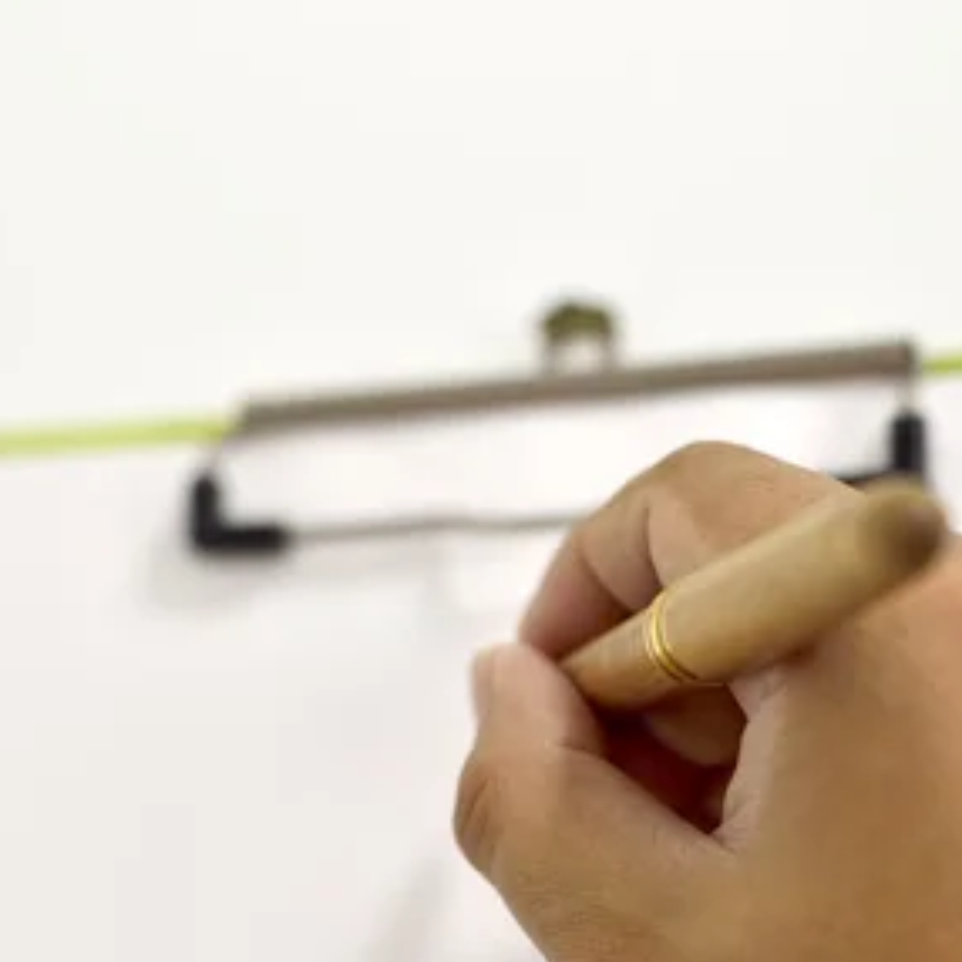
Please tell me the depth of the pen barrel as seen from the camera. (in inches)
16.2 inches.
